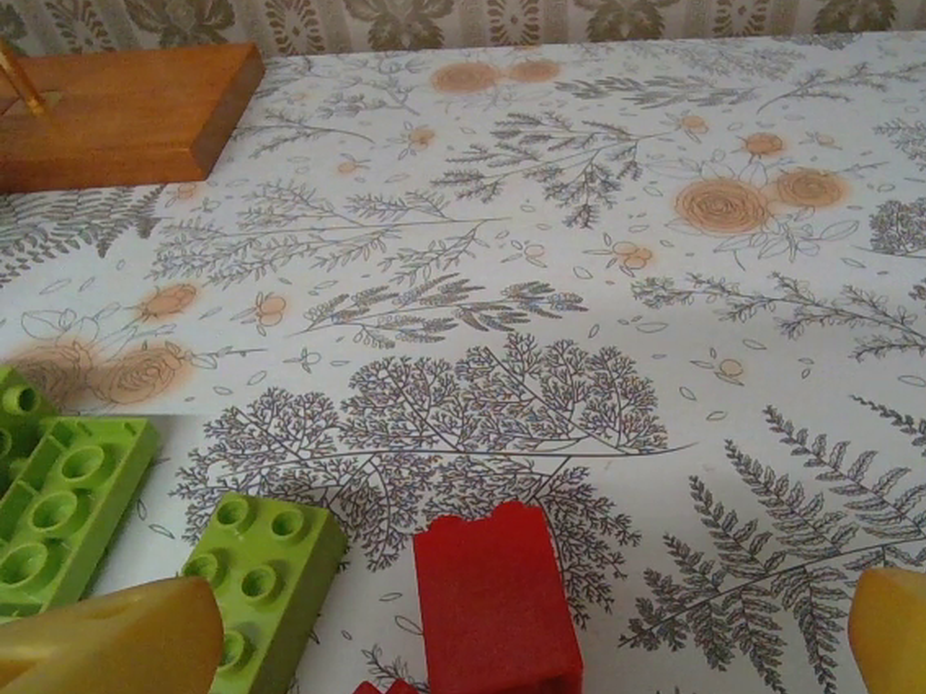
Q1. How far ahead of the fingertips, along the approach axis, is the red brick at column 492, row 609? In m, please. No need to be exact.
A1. Looks like 0.03 m.

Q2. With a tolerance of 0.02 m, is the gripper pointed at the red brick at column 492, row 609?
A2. no

